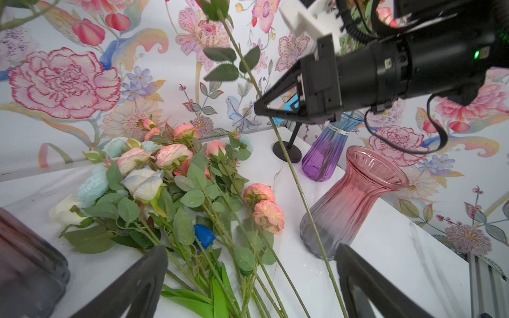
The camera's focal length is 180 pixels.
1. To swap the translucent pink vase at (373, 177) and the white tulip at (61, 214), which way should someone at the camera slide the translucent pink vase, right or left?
left
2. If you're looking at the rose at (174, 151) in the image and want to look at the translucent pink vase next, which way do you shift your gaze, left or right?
right
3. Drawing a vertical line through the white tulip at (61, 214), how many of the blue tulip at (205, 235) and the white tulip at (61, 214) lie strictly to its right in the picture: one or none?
one
